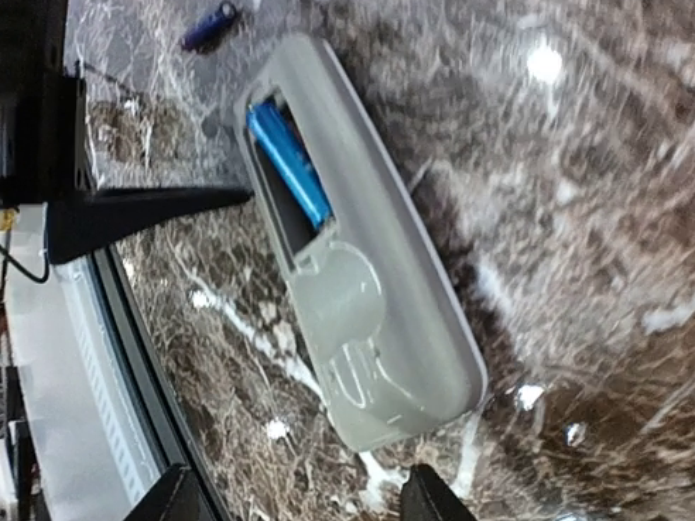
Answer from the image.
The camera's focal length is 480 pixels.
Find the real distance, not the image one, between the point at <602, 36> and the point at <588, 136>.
About 2.5 cm.
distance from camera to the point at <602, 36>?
About 9.7 cm.
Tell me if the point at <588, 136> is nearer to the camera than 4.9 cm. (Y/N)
N.
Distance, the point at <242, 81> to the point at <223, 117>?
About 2.0 cm.
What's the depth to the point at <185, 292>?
About 23.2 cm.
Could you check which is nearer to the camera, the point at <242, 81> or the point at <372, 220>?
The point at <372, 220>.
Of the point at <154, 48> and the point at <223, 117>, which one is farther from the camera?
The point at <154, 48>.
